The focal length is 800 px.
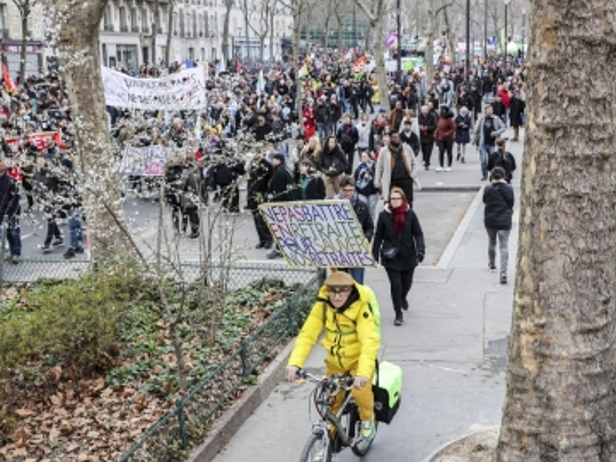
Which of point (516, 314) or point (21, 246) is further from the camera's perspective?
point (21, 246)

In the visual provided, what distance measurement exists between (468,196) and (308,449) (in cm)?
1429

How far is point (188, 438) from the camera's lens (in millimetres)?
6870

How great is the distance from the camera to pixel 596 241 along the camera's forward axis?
5.33 meters

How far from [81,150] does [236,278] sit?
2.93 m

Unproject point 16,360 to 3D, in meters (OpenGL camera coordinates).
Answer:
(-2.71, -1.21, -7.51)

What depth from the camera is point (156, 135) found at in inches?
515

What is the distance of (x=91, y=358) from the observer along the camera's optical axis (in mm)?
8315

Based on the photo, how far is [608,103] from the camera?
17.1 feet

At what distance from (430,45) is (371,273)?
28.6 meters

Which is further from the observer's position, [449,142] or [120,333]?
[449,142]

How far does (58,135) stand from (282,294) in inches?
315

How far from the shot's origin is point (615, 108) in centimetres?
525

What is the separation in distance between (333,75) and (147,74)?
936cm

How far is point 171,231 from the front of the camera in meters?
16.2

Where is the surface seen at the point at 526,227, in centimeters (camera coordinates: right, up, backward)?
(152, 2, -553)

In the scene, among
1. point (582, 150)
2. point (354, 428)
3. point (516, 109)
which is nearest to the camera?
point (582, 150)

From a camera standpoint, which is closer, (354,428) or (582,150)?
(582,150)

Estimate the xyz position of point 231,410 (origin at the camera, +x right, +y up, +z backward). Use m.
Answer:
(-0.73, -1.71, -7.58)

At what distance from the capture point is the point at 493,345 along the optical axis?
919cm

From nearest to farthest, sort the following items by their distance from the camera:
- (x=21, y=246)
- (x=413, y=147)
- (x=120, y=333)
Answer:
(x=120, y=333) → (x=21, y=246) → (x=413, y=147)

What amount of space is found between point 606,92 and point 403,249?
4.84 m

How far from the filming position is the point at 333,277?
6.03 metres
